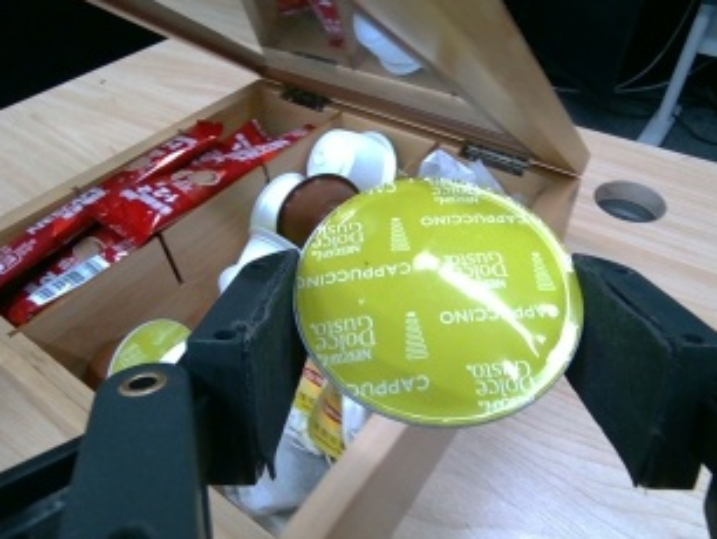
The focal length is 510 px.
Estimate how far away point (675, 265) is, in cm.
32.0
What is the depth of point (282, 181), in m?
0.283
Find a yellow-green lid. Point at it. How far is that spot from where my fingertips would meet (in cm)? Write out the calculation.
Where the fingertips would meet: pixel (433, 303), depth ≈ 11.2 cm
Yellow-green lid: pixel (436, 301), depth ≈ 8.1 cm
Forward = object depth − fingertip depth = 8.1 − 11.2 = -3.1 cm
Right of the fingertips ≈ -0.2 cm
Down from the fingertips ≈ -0.2 cm
Straight-line distance = √(forward² + right² + down²) = √((-3.1)² + (-0.2)² + (-0.2)²) = 3.1 cm
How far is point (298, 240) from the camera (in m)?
0.259
